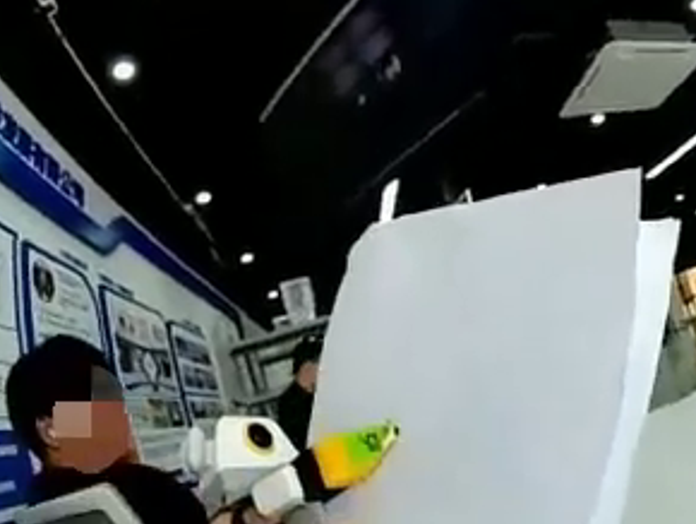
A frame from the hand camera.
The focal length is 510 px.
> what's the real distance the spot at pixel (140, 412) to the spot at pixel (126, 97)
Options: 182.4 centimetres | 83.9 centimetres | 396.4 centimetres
182.4 centimetres
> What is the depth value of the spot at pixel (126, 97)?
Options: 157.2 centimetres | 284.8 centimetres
284.8 centimetres
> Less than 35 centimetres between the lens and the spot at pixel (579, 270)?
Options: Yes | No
Yes
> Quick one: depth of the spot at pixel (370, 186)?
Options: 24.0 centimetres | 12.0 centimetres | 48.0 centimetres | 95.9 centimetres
95.9 centimetres
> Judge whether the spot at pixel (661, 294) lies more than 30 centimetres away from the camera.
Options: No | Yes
No
